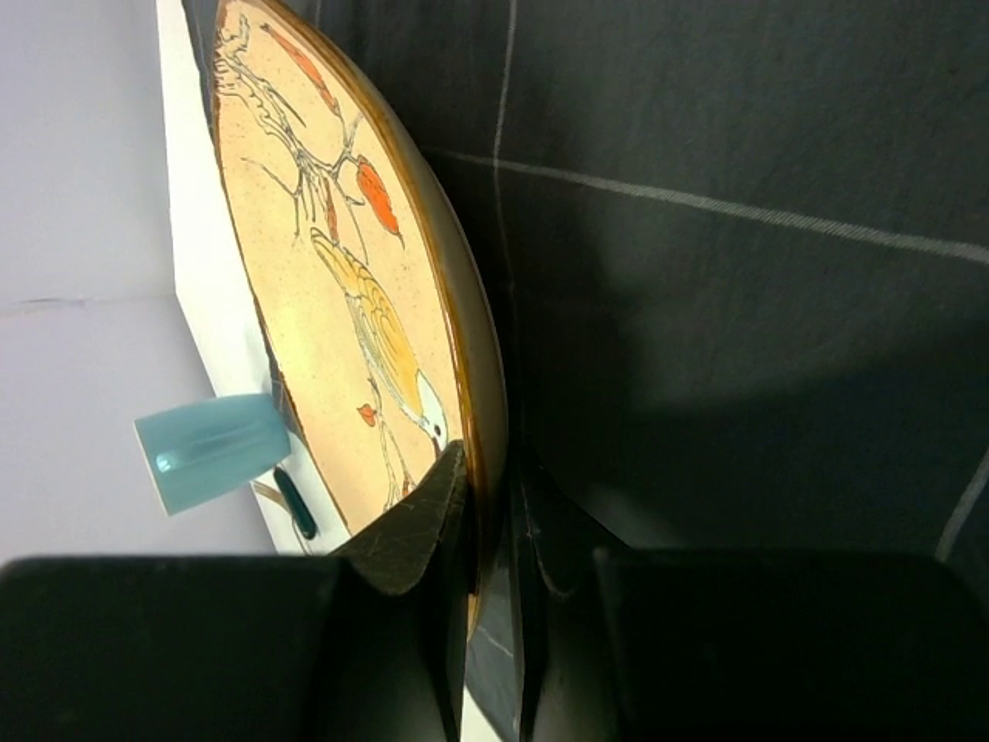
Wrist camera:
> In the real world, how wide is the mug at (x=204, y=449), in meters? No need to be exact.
Probably around 0.10 meters.
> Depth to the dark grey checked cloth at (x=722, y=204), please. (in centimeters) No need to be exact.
Looks like 10 centimeters.
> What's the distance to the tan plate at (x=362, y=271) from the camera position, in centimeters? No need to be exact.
I'd say 18 centimeters.
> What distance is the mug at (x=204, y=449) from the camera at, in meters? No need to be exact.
It's 0.46 meters away.
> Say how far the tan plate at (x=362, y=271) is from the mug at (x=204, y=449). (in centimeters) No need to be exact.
Just about 34 centimeters.
